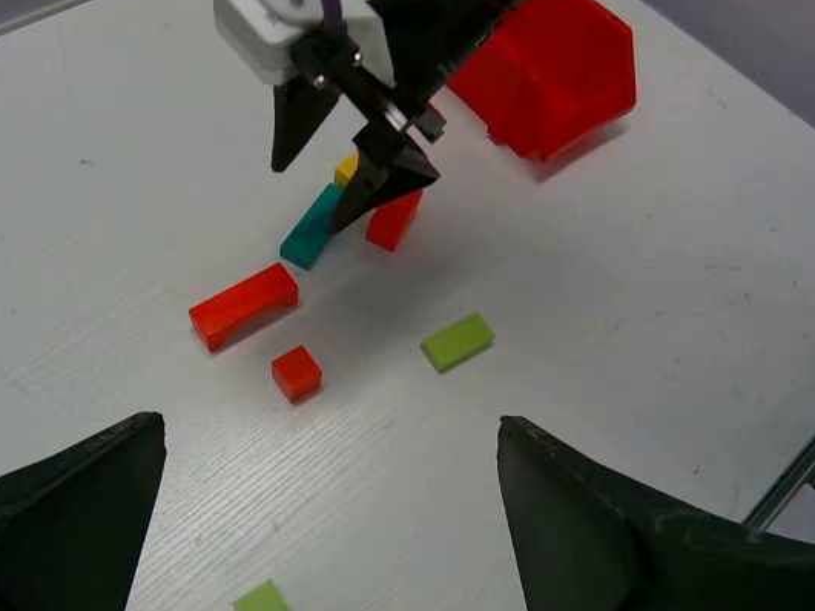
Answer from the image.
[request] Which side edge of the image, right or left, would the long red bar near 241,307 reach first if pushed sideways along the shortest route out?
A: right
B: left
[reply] B
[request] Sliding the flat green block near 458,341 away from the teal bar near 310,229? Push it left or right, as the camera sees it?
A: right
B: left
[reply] A
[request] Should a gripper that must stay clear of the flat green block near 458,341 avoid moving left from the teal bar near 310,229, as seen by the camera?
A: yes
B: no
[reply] B
